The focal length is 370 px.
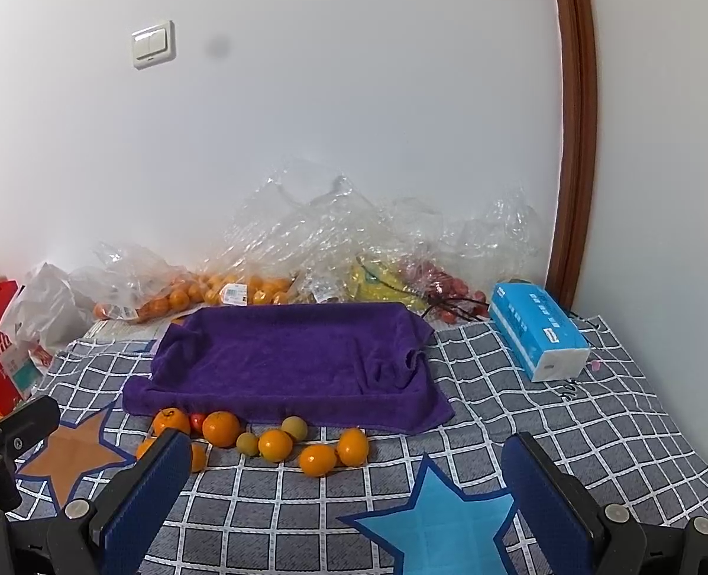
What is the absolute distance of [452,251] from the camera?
0.60 meters

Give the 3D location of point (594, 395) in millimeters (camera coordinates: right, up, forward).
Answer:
(309, -128, 376)

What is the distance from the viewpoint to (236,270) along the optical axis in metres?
0.63

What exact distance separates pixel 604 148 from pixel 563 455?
0.56 m

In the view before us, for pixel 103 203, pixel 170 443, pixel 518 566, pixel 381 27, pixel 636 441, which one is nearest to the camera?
pixel 170 443

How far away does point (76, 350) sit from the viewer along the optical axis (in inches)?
19.55

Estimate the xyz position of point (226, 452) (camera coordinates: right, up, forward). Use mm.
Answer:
(-137, -173, 342)

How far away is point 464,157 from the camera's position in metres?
0.63

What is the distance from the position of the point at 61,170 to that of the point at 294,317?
63.1 cm

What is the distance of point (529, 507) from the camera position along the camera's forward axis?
8.1 centimetres

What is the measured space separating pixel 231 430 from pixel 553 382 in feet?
1.31

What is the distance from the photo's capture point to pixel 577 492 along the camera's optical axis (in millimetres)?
68

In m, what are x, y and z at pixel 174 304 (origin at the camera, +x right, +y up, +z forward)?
(-0.331, -0.026, 0.616)

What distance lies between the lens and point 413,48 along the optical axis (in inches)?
21.30

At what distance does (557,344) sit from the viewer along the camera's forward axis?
396mm

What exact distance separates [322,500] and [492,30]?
0.77 meters

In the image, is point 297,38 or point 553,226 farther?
point 553,226

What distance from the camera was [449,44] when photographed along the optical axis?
0.54 metres

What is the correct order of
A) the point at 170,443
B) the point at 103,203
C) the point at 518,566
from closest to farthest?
the point at 170,443 → the point at 518,566 → the point at 103,203

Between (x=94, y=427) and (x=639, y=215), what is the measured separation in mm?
868

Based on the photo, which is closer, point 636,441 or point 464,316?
point 636,441

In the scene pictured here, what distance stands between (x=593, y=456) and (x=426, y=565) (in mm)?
215

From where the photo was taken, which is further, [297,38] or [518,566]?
[297,38]
